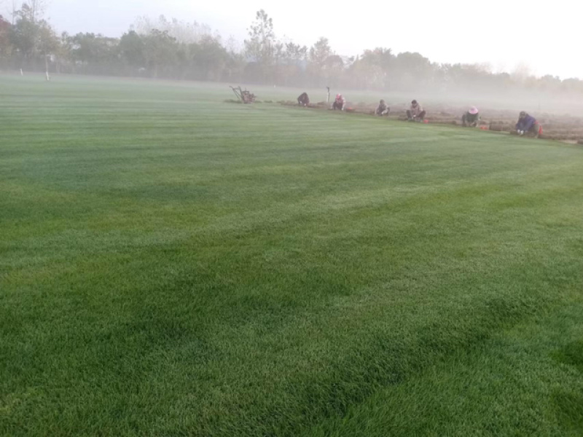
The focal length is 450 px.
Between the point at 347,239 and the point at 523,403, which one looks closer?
the point at 523,403

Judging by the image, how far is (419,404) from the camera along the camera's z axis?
76.5 inches

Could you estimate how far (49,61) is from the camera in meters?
46.9

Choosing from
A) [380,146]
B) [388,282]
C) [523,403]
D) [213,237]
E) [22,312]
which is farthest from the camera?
[380,146]

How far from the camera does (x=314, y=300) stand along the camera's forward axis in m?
2.79

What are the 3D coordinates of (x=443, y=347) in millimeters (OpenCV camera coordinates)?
(806, 687, 2379)

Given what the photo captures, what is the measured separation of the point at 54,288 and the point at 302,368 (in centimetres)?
164

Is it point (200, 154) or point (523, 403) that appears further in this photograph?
point (200, 154)

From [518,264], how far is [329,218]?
1.71 m

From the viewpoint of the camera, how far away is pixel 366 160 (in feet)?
25.3

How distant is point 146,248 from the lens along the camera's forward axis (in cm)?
343

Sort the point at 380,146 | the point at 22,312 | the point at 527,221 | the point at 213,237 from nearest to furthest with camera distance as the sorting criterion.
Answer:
the point at 22,312 → the point at 213,237 → the point at 527,221 → the point at 380,146

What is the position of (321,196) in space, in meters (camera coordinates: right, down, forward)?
(0.36, -0.26, 5.28)

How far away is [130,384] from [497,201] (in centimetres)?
479

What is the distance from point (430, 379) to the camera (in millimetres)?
2113

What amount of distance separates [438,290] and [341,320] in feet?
2.78

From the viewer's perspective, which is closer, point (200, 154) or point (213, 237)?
point (213, 237)

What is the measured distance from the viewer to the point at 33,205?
429 cm

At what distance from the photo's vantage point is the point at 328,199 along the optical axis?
5.14 m

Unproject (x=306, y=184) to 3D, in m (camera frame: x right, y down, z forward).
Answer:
(0.19, -0.44, 5.80)

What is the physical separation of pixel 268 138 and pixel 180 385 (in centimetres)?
836

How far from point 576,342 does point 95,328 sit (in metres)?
2.63

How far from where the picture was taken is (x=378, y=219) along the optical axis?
176 inches
